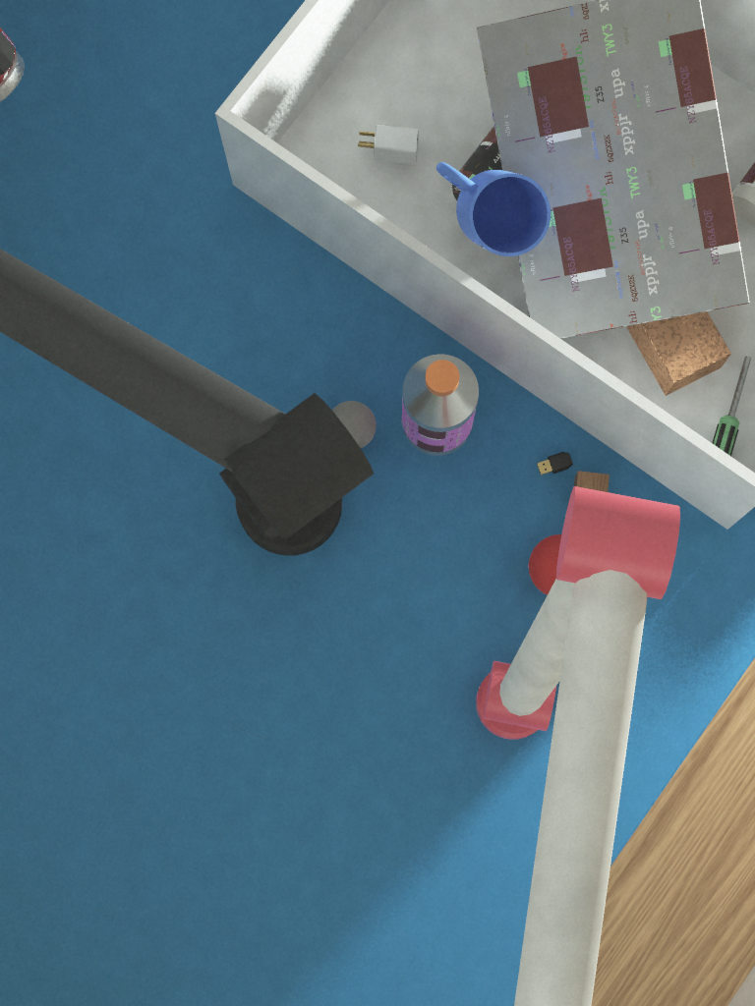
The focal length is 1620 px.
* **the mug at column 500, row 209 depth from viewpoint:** 4.9 ft
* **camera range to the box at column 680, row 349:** 5.0 ft
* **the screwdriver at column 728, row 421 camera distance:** 5.1 ft
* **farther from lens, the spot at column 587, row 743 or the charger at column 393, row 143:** the charger at column 393, row 143
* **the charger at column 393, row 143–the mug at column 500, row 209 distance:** 0.6 ft
